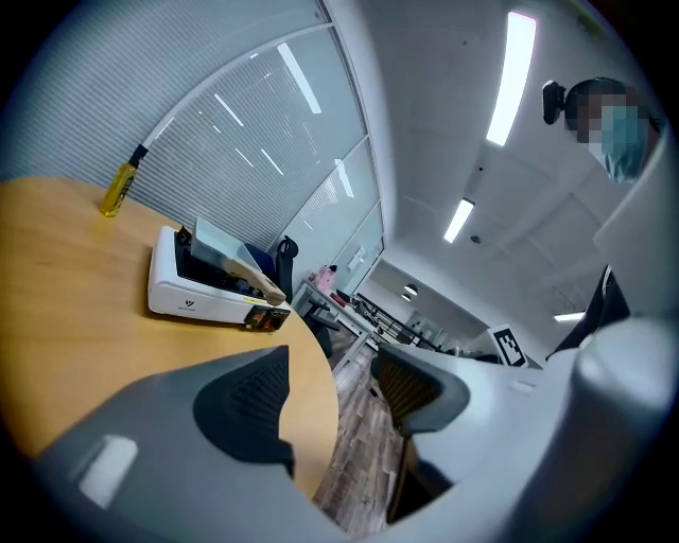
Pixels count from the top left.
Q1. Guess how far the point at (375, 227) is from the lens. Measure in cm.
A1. 278.8

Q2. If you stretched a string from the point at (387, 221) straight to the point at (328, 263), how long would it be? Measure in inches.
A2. 65.5

